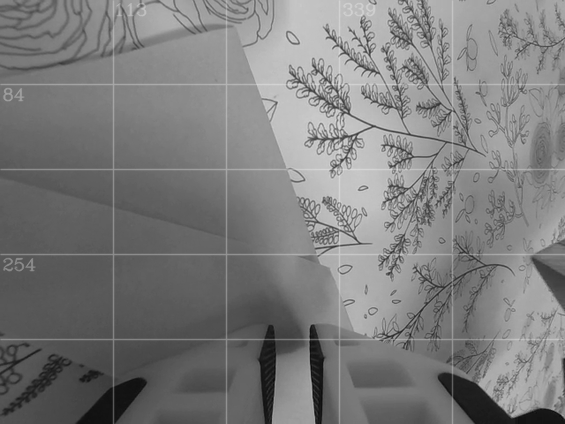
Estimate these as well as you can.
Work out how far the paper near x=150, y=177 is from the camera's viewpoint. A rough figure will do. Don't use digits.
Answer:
Seventy-three millimetres
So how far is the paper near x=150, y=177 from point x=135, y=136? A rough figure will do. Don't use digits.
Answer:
Nine millimetres
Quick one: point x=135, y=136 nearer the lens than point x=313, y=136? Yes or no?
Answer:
Yes
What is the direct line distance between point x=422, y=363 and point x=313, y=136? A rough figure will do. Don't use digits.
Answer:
Sixty-four millimetres
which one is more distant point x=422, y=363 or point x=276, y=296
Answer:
Point x=276, y=296
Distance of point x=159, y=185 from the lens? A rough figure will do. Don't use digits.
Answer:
Seventy-four millimetres
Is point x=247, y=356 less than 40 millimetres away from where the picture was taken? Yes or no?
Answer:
No
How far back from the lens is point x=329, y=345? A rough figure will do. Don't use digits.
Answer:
Seventy-five millimetres
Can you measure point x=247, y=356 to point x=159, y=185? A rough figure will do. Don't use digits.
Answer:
Forty-one millimetres
